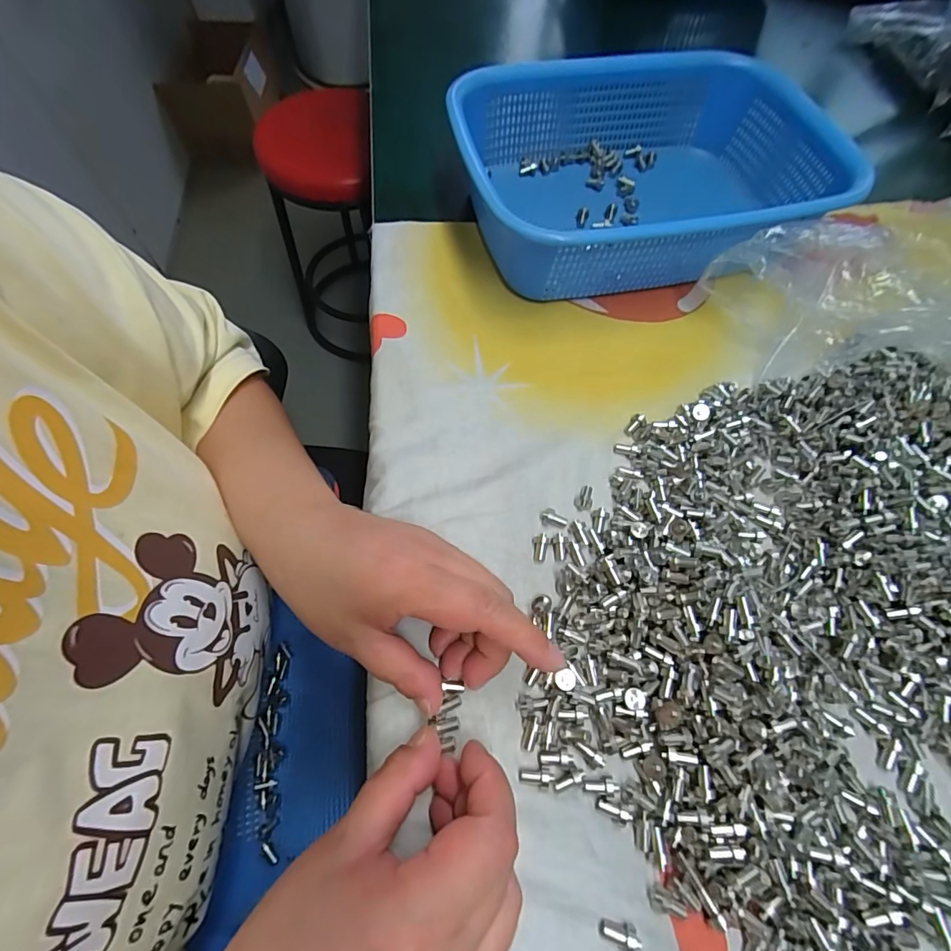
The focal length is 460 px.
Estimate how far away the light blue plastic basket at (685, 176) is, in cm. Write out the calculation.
Edges: (471, 200), (867, 157)
True size ~ 31.4 cm
Apparent size = sqrt((867 - 471)**2 + (200 - 157)**2) = 398 px
Distance = focal length * true size / apparent size = 460 * 31.4 / 398 = 36.3 cm
